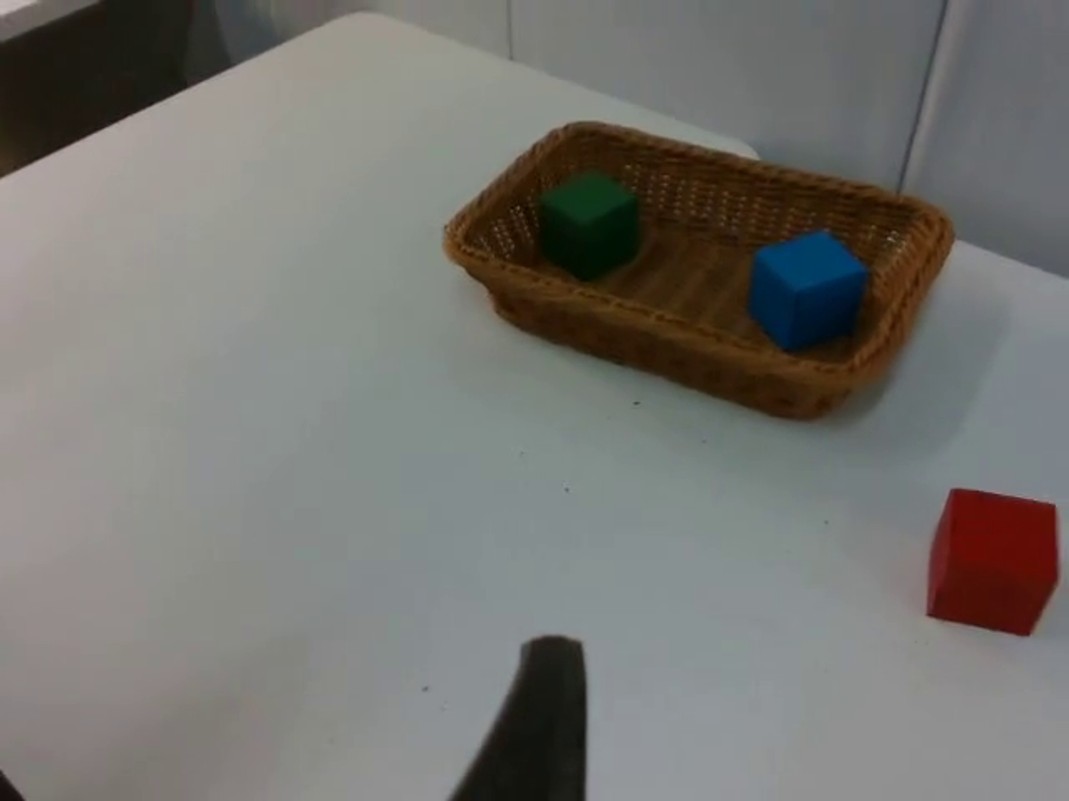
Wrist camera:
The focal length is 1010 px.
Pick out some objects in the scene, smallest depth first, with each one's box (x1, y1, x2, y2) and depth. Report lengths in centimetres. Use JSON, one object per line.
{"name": "red cube", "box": [929, 489, 1059, 636], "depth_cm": 48.1}
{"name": "blue cube", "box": [748, 230, 869, 350], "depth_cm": 61.5}
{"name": "green cube", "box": [540, 172, 640, 280], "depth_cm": 67.5}
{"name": "brown wicker basket", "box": [444, 122, 954, 419], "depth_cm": 68.4}

